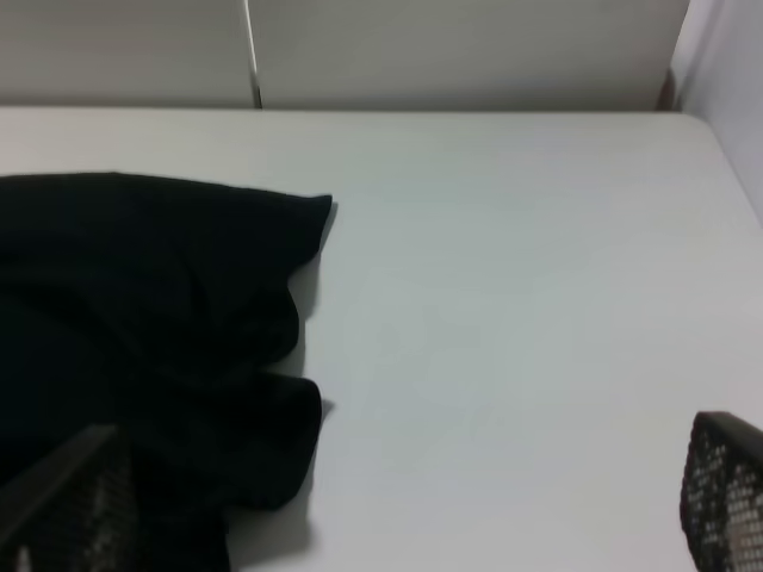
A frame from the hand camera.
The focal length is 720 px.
Q: Does the black cloth @ (147, 306) appear on the left or right relative to the tool tip?
A: Left
Q: What's the z-distance of the black cloth @ (147, 306) from the camera (cm)? A rough figure will do.
A: About 49 cm
